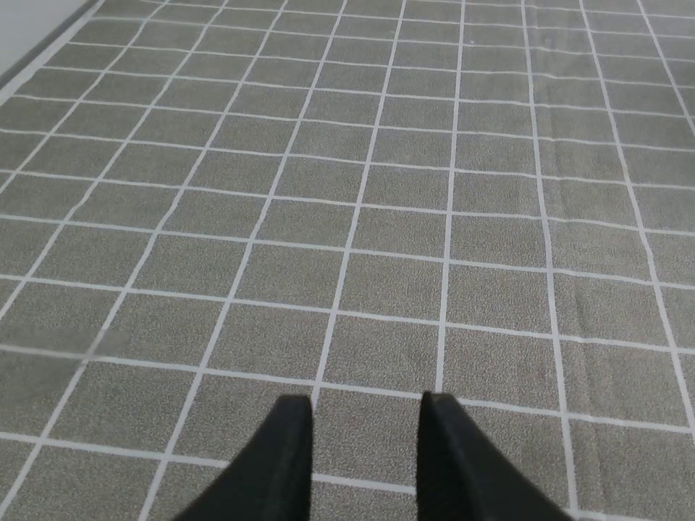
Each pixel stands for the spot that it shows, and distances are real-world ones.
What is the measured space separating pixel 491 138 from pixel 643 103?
11.3cm

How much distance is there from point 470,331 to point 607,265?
0.082m

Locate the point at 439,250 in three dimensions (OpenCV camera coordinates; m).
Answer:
(0.046, -0.005, 0.324)

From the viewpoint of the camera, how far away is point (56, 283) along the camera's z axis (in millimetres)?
305

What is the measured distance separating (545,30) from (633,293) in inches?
11.21

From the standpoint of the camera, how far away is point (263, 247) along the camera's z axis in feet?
1.063

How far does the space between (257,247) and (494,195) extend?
13.2cm

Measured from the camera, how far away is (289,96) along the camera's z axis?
43.3cm

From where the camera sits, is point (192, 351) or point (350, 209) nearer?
point (192, 351)

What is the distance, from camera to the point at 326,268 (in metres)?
0.314

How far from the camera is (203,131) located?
1.317 ft

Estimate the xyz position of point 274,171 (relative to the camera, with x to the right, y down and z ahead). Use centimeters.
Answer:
(-4.2, -5.1, 37.2)

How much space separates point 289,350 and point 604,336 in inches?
5.33

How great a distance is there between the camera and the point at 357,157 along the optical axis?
0.383 metres

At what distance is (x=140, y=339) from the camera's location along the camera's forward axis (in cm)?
28.0

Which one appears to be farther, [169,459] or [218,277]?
[218,277]

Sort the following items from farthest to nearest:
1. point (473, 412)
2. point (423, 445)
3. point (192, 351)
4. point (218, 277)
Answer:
1. point (218, 277)
2. point (192, 351)
3. point (473, 412)
4. point (423, 445)

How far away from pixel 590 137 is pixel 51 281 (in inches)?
12.30

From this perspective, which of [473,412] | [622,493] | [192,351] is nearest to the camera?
[622,493]

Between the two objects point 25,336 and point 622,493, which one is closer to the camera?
point 622,493

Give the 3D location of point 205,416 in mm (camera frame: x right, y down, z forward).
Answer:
(-55, 61, 253)

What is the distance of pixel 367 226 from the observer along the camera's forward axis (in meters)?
0.337

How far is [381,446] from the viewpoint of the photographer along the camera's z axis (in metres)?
0.243
